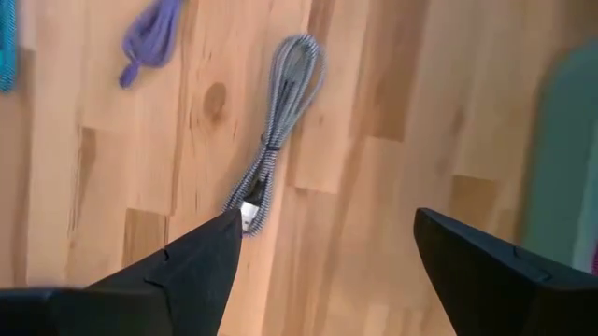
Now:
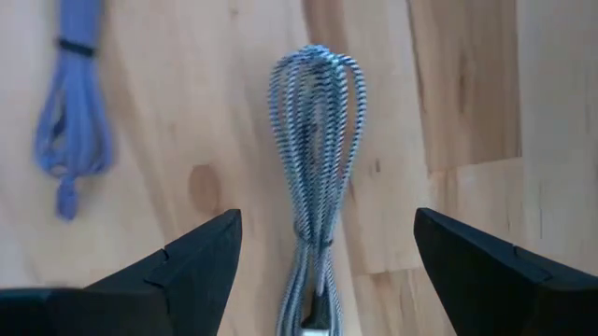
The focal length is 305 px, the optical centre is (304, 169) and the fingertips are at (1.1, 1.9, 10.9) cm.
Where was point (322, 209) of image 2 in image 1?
[281, 127]
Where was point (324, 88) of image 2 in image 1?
[303, 62]
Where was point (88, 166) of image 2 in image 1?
[151, 59]
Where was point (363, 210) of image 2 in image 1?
[304, 145]
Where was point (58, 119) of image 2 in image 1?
[148, 25]
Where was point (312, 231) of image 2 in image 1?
[270, 139]
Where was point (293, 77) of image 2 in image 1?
[289, 51]
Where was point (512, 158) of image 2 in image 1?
[398, 141]
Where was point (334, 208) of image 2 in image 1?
[288, 132]
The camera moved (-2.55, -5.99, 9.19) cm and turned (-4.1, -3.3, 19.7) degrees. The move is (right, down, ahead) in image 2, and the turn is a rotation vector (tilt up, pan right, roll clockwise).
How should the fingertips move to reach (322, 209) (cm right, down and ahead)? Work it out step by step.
In image 1: (281, 127)
Lens distortion: small
With the camera's turn undone = (281, 127) rotated by (4.1, 3.3, -19.7) degrees = (281, 112)
Shift in y = 112 - 209 = -97 px
Pixels from centre = 112 - 169 = -57 px
Depth = (focal length × move down - pixels from centre × move ahead) / shift = (305 × (-5.99) - (-57) × 9.19) / (-97) = (-1826.95 - (-523.83)) / (-97) = -1303.12 / (-97) = 13.4 cm
Right of the camera = (x - centre x) × depth / focal length = (322 - 304) × 13.4 / 305 = 0.8 cm
Down from the camera = (y - centre y) × depth / focal length = (209 - 169) × 13.4 / 305 = 1.8 cm
From the fingertips = (right, down, depth) - fingertips = (0.8, 1.8, 13.4) - (1.1, 1.9, 10.9) = (-0.3, -0.1, 2.5) cm
Between the fingers? no
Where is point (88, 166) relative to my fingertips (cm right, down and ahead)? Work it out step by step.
In image 1: (151, 59)
Lens distortion: small
With the camera's turn undone = (151, 59) rotated by (4.1, 3.3, -19.7) degrees = (138, 93)
Shift in y = 93 - 166 = -73 px
Pixels from centre = 93 - 169 = -76 px
Depth = (focal length × move down - pixels from centre × move ahead) / shift = (305 × (-5.99) - (-76) × 9.19) / (-73) = (-1826.95 - (-698.44)) / (-73) = -1128.51 / (-73) = 15.5 cm
Right of the camera = (x - centre x) × depth / focal length = (88 - 304) × 15.5 / 305 = -11.0 cm
Down from the camera = (y - centre y) × depth / focal length = (166 - 169) × 15.5 / 305 = -0.2 cm
From the fingertips = (right, down, depth) - fingertips = (-11.0, -0.2, 15.5) - (1.1, 1.9, 10.9) = (-12.1, -2.1, 4.6) cm
Between the fingers? no
